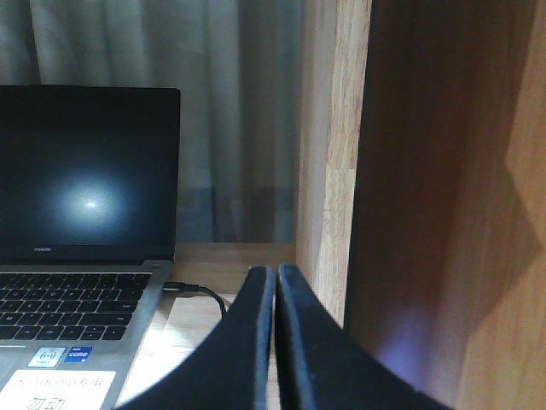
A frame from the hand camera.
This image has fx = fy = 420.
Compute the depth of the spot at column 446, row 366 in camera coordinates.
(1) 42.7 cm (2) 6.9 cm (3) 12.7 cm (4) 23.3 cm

(1)

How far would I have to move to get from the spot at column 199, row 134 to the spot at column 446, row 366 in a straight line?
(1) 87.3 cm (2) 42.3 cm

(2)

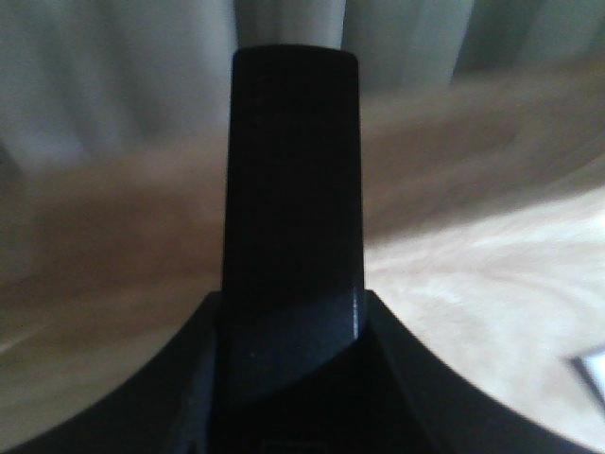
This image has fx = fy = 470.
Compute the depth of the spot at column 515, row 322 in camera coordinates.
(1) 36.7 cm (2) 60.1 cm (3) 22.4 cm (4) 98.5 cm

(3)

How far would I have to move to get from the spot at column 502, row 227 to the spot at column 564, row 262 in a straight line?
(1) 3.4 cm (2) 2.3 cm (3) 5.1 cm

(1)

